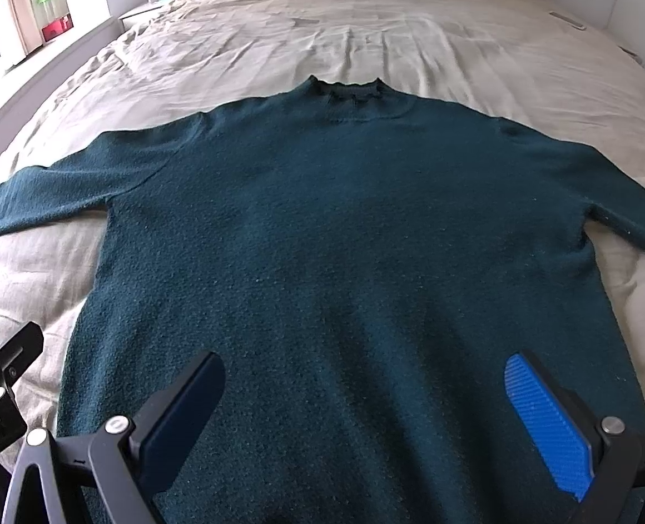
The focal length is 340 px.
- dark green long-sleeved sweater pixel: 352,224
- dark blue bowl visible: no
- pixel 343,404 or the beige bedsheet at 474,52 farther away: the beige bedsheet at 474,52
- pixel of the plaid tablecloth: not found
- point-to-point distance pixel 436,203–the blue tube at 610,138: not in view
